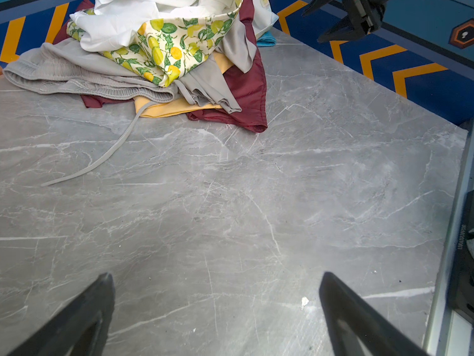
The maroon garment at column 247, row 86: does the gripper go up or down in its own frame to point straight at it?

Go up.

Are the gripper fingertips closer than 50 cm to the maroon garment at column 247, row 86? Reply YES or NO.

YES

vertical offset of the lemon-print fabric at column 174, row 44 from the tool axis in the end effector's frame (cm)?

9.8 cm up.

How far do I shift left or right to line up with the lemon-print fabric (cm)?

Something like 6.8 cm left.

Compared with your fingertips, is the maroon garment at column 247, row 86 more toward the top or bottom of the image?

The maroon garment at column 247, row 86 is closer to the top edge than the fingertips.

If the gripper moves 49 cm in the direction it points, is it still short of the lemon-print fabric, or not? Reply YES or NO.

NO

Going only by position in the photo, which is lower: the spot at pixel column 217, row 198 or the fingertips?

In the photo, the fingertips appear lower than the spot at pixel column 217, row 198.

